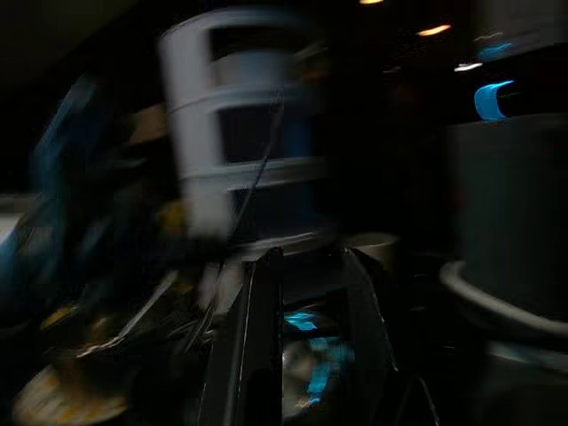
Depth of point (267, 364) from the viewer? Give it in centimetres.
Around 6.9 centimetres
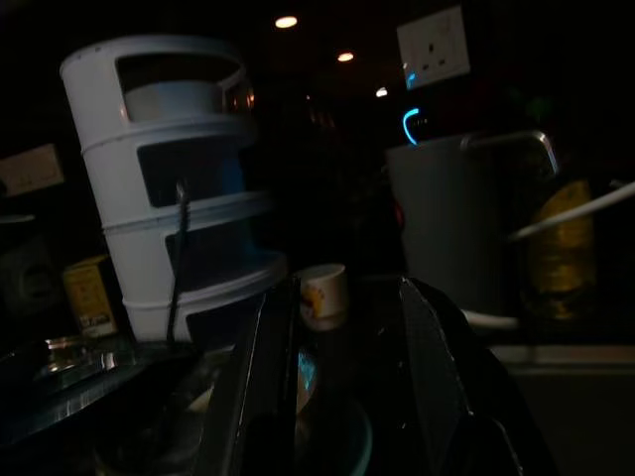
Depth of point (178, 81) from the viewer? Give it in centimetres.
Around 49.6 centimetres
